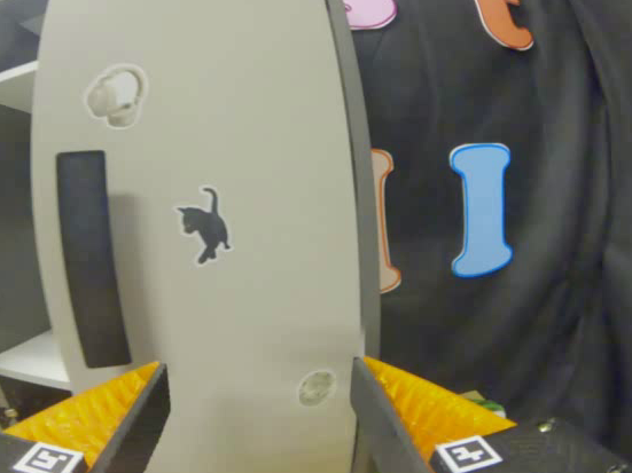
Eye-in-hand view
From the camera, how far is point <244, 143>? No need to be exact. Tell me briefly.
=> Maybe 11 in.
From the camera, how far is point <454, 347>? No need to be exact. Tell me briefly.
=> Maybe 30 in.
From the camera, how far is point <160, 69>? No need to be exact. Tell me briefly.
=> Maybe 10 in.
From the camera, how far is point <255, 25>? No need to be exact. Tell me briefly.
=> Maybe 11 in.
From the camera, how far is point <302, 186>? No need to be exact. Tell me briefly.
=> Maybe 12 in.
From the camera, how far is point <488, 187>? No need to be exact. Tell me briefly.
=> Maybe 28 in.
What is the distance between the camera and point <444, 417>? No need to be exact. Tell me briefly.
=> Depth: 4 in.
